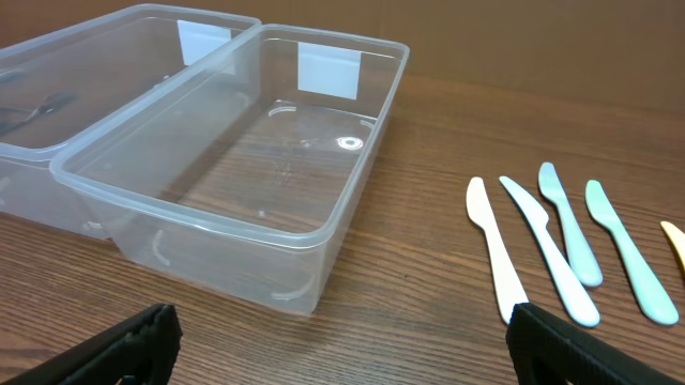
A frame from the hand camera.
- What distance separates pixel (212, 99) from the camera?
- Somewhere near 14 inches.
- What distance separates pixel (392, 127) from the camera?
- Somewhere near 18 inches.
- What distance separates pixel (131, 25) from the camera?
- Somewhere near 18 inches.
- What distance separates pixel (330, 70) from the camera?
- Somewhere near 17 inches.
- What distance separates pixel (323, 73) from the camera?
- Somewhere near 18 inches.
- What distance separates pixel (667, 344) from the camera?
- Somewhere near 10 inches.
